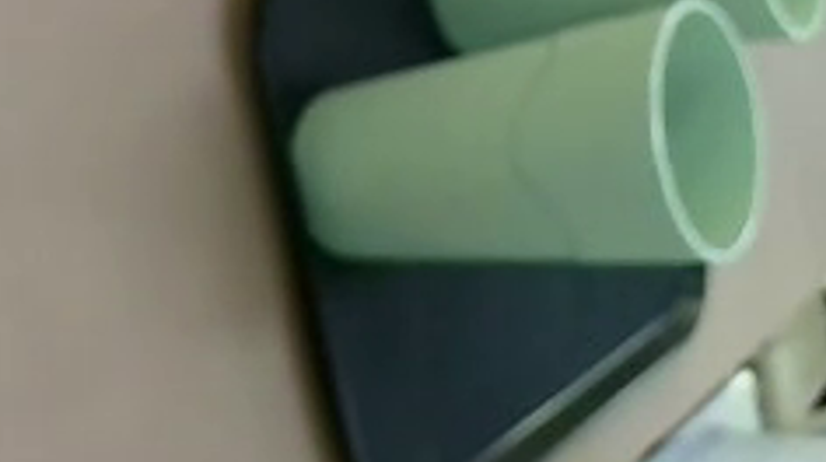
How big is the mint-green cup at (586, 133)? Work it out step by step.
Actual size ≈ 17.1 cm
Endpoints: (295, 133), (761, 133)
Size in the image = 761 - 295 = 466 px
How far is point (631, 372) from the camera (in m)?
0.667
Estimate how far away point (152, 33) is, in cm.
42.7
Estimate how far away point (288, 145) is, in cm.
46.9
